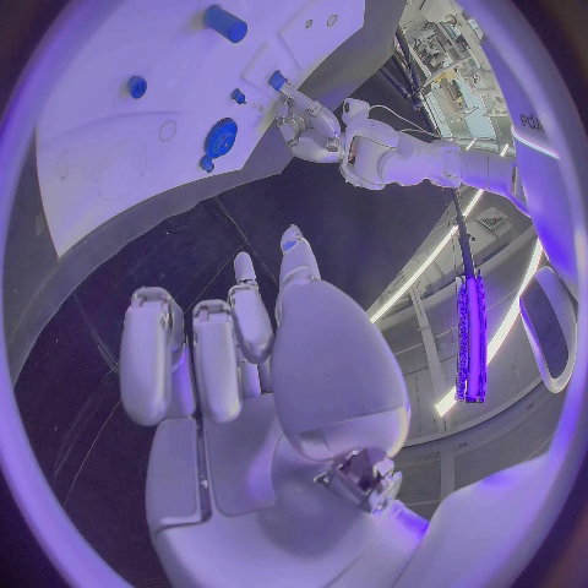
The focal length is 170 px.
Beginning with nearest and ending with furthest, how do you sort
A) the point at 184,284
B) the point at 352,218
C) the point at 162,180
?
the point at 162,180
the point at 184,284
the point at 352,218

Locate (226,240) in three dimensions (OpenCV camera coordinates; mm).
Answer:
(-349, -234, 859)

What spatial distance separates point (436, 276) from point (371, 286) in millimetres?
2320

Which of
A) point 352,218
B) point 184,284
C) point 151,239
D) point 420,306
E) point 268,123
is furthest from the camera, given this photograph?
point 420,306

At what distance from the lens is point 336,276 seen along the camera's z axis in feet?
3.919

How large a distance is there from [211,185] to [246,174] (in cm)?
16.3

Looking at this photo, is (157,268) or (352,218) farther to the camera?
(352,218)

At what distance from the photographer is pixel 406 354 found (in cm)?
231.6

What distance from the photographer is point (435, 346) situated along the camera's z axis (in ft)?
5.644

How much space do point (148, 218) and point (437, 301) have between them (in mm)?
3508

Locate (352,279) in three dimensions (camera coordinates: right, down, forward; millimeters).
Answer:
(488, -83, 1220)

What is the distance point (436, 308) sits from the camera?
2218 mm

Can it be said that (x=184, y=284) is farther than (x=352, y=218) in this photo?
No

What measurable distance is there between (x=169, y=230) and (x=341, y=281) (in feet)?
3.687

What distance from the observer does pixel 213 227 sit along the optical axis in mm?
797

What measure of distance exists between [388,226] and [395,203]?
5.76 inches

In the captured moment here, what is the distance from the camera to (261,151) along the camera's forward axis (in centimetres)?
39.0

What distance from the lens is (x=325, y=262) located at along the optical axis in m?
1.143

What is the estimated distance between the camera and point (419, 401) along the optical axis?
1910 mm

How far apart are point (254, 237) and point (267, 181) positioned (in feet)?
0.925

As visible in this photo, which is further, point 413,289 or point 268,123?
point 413,289

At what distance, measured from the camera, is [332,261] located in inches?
45.09

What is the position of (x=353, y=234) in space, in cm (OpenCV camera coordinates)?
(45.3, -33.1, 108.3)
